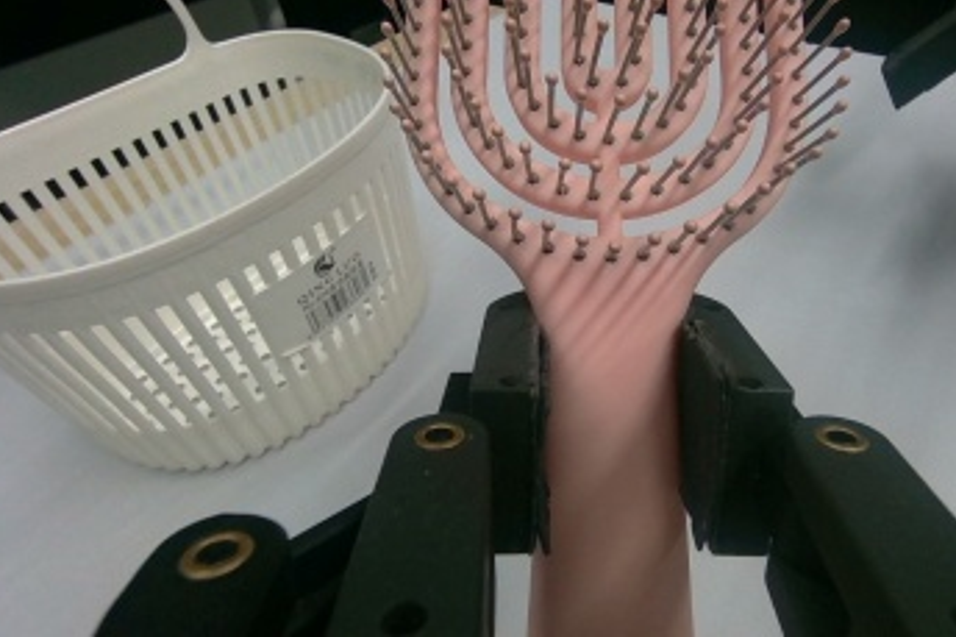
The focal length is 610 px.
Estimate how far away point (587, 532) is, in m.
0.09
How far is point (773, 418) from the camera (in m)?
0.07
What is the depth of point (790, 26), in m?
0.09
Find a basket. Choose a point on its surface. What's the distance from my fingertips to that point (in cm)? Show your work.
Where the fingertips would meet: pixel (601, 343), depth: about 11.4 cm
Basket: pixel (195, 276), depth: about 16.2 cm
Ahead = object depth - fingertip depth = 16.2 - 11.4 = 4.8 cm
Right of the fingertips: about -10.5 cm
Down from the fingertips: about -1.5 cm
Total distance = sqrt(ahead^2 + right^2 + down^2) = sqrt(4.8^2 + (-10.5)^2 + (-1.5)^2) = 11.6 cm
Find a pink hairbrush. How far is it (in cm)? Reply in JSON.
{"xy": [610, 276], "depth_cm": 8.3}
